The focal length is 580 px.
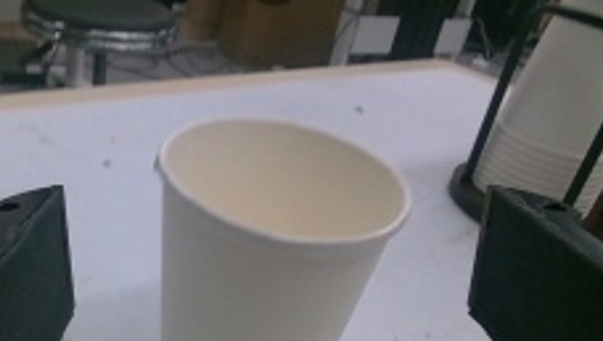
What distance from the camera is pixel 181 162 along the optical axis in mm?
169

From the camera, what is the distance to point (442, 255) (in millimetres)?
329

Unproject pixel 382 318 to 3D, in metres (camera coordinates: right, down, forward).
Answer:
(0.036, 0.068, 0.266)

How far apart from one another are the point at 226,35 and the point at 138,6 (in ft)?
5.52

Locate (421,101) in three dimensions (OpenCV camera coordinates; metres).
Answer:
(0.115, -0.066, 0.590)

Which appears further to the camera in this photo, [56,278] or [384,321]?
[384,321]

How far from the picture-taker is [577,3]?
347 millimetres

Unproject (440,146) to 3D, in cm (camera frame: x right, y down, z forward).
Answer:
(10.9, -1.8, 48.4)

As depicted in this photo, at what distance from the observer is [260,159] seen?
7.74 inches

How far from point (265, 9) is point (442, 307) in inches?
100.53

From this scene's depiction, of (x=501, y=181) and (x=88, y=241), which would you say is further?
(x=501, y=181)

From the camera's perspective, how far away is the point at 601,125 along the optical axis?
332mm

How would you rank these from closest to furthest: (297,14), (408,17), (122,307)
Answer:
(122,307)
(408,17)
(297,14)

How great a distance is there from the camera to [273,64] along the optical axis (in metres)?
2.85

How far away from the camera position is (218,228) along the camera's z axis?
13.9 cm

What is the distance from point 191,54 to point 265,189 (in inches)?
105.29

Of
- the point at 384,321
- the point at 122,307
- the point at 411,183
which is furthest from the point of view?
the point at 411,183

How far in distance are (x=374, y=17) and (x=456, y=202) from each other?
2103 mm

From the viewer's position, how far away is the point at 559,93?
1.160 ft

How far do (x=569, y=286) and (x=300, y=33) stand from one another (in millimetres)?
2818

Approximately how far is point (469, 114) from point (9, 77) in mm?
1870

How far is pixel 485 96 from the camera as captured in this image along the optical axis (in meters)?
0.65

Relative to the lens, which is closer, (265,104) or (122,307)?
(122,307)
